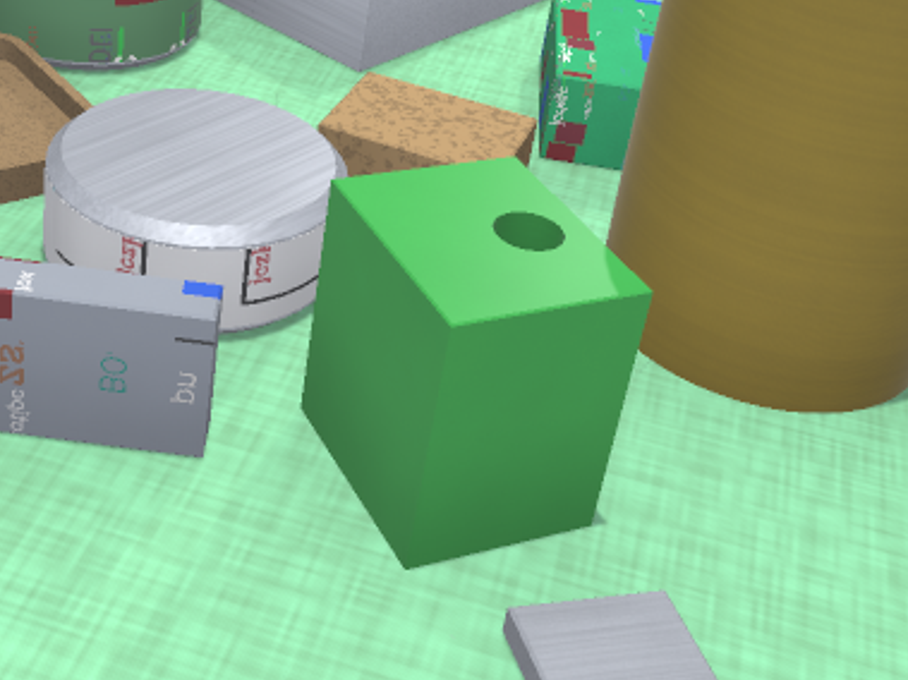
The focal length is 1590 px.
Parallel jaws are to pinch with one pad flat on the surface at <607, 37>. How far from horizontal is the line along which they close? approx. 90 deg
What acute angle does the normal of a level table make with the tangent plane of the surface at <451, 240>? approx. 90 deg
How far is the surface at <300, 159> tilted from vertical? approx. 90 deg
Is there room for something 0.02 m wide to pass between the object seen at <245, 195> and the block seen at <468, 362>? yes
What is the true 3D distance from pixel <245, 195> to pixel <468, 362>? approx. 0.11 m
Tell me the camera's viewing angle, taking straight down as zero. approx. 55 deg
